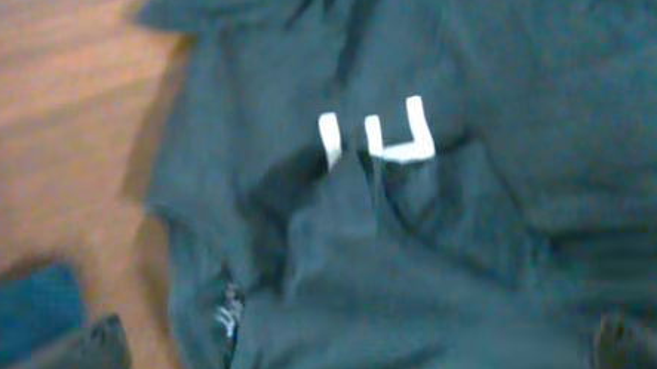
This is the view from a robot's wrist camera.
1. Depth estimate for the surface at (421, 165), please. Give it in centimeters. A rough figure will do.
34
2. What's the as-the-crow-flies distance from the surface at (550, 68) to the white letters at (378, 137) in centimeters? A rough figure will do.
15
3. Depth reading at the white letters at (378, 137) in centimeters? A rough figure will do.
35
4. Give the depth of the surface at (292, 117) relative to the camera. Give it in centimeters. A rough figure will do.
34
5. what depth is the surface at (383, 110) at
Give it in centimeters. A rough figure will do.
35
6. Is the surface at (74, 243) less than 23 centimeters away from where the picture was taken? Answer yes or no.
No.
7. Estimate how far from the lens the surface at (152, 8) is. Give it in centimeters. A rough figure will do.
35
